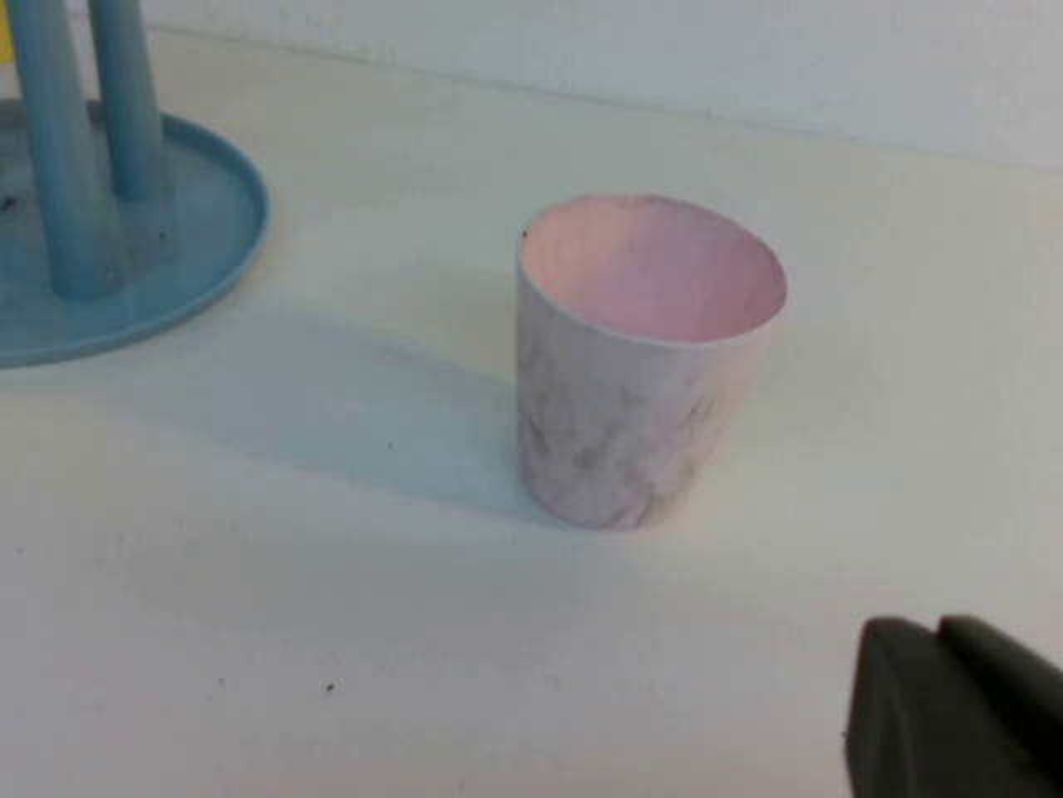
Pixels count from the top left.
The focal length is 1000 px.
The span of the pink cup at x=651, y=300 from edge to edge is 6.6 centimetres.
The camera's distance to the pink cup at x=651, y=300 comes out to 32.7 centimetres.
The estimated length of the pink cup at x=651, y=300 is 10.0 centimetres.
